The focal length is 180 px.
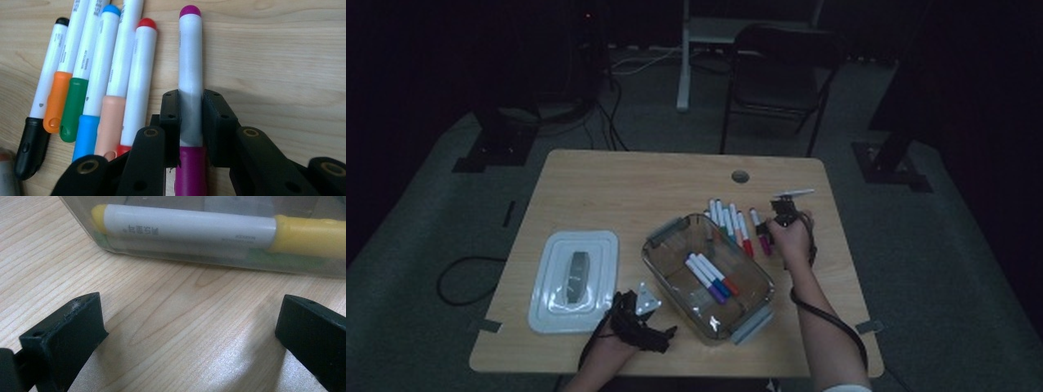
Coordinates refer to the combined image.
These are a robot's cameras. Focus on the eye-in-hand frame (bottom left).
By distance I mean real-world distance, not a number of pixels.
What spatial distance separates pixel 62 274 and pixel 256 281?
0.123 m

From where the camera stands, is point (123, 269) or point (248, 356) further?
point (123, 269)

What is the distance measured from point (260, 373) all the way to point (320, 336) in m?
0.038

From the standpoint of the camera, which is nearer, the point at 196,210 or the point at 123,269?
the point at 196,210

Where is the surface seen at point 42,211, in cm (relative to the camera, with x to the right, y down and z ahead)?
(-10.0, -6.3, 13.4)

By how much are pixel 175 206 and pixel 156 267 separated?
41mm

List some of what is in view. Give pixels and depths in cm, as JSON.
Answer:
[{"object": "yellow marker", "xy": [196, 230], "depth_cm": 8.5}]

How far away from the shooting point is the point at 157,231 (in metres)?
0.089

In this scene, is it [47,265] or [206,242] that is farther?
[47,265]

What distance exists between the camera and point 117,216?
8.8 cm

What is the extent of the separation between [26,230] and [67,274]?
53 millimetres

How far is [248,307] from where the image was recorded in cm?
10.5

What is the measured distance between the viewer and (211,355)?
9.3cm

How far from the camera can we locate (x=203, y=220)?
3.25 inches

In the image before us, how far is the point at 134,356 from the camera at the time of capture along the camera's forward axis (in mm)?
92

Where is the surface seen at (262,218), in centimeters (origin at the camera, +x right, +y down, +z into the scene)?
(4.0, -3.4, 8.0)

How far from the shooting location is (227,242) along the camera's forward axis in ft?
0.292

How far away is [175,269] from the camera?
115 mm
